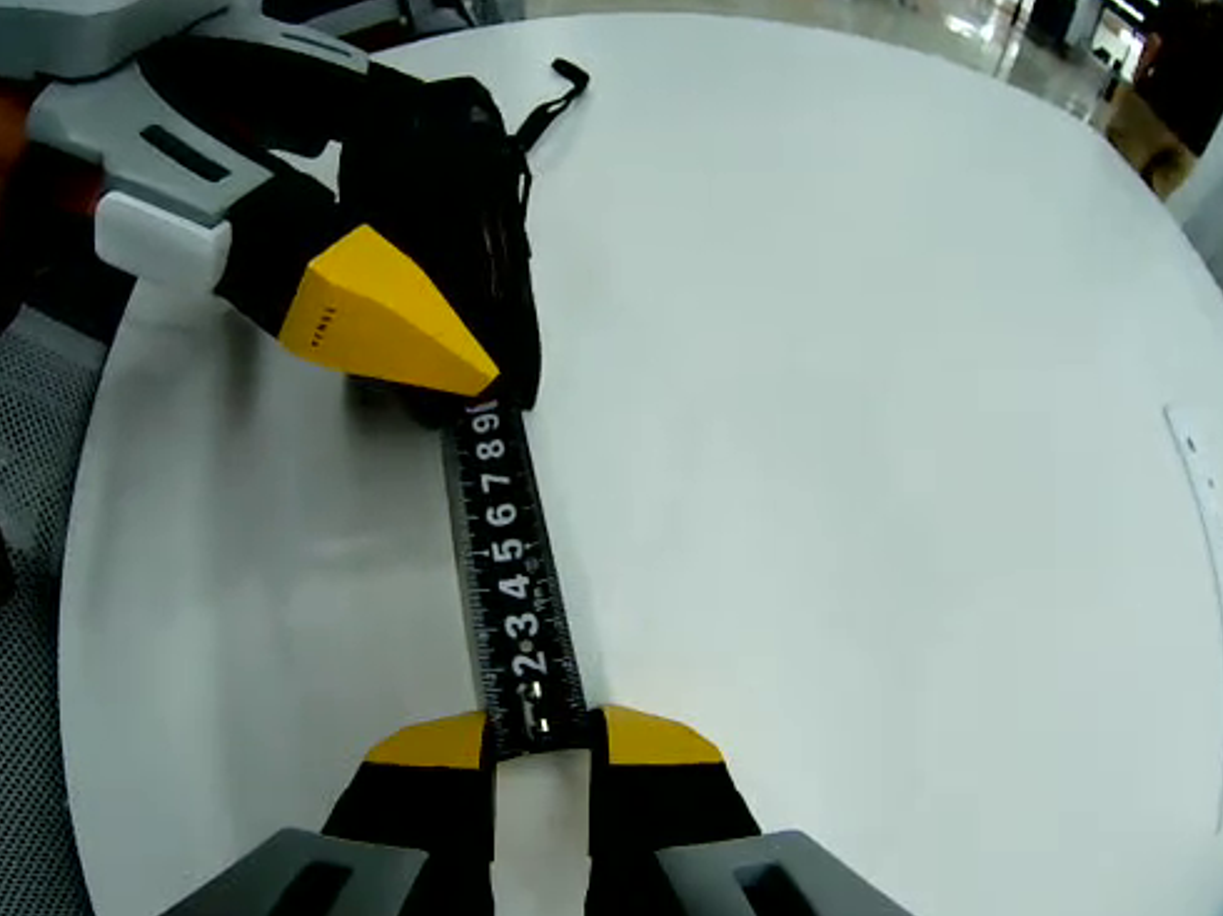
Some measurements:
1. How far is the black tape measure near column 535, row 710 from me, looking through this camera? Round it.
I'd estimate 4 in.
